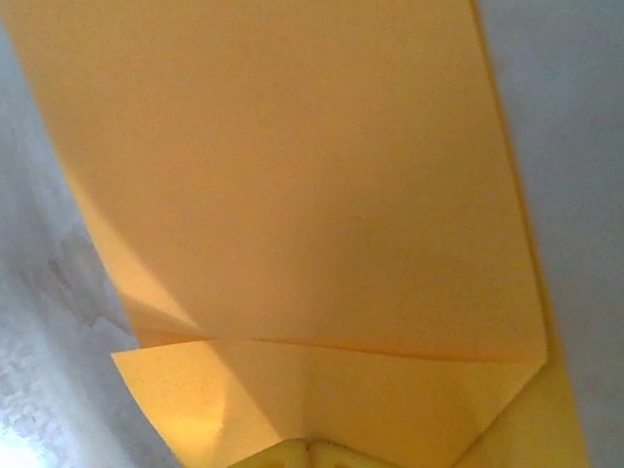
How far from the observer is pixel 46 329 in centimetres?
18.9

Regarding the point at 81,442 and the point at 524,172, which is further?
the point at 81,442

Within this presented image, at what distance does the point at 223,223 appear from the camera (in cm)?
8.5

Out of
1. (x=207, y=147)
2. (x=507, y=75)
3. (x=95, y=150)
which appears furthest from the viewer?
(x=95, y=150)

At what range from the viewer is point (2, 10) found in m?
0.12

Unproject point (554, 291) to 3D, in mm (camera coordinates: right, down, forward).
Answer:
(23, 5, 52)

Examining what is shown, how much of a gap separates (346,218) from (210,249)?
0.03 metres

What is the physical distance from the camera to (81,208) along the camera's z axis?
123 millimetres

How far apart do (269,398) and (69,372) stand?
0.401ft

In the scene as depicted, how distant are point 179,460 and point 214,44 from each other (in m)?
0.10

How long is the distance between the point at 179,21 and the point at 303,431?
0.219 ft

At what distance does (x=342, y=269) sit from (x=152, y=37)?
0.149 ft

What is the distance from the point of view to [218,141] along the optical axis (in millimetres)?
79

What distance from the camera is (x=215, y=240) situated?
0.290 ft

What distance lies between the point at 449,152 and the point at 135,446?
0.479 ft

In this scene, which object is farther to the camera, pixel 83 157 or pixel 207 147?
pixel 83 157

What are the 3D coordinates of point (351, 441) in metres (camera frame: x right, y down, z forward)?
(0.006, 0.032, 0.082)

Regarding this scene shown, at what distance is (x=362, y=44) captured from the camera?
2.26 inches

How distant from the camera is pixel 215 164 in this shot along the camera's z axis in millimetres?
82

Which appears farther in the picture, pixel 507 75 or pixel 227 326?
pixel 227 326

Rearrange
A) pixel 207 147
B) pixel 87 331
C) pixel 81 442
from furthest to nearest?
pixel 81 442 → pixel 87 331 → pixel 207 147

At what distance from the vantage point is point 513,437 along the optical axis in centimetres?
6.0

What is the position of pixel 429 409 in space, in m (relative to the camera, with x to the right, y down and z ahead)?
(0.015, 0.022, 0.068)
